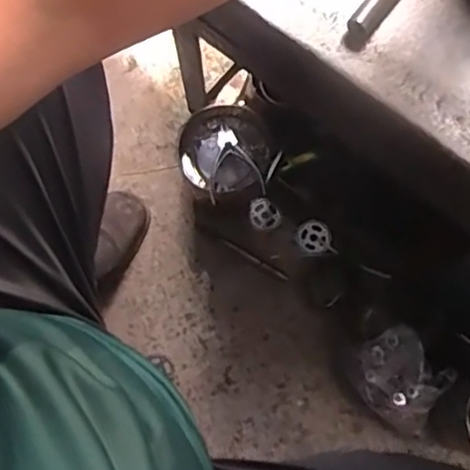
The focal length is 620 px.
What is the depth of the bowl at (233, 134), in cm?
83.7
